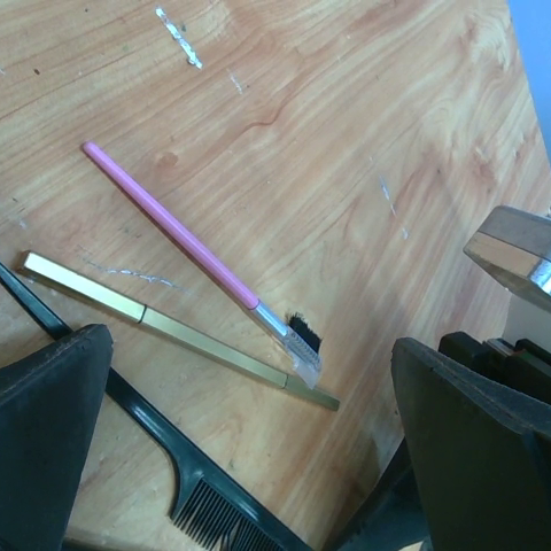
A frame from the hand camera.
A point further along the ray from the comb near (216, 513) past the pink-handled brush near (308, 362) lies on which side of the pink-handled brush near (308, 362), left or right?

right

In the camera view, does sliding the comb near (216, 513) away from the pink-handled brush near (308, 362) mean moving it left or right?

left

